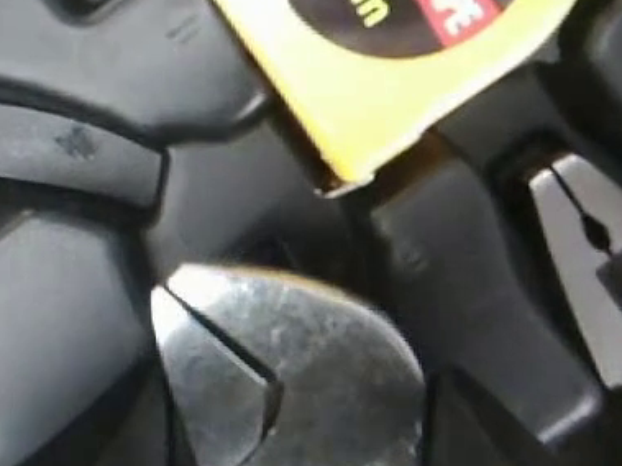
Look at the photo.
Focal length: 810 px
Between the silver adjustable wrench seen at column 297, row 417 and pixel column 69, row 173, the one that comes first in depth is the silver adjustable wrench seen at column 297, row 417.
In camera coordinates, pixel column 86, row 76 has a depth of 12.0 cm.
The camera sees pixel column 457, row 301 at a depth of 12.7 cm.
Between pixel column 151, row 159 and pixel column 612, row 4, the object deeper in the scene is pixel column 151, row 159.
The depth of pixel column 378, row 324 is 11.0 cm.
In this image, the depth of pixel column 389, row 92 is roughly 11.9 cm.
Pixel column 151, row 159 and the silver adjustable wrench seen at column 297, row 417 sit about 6.2 cm from each other.
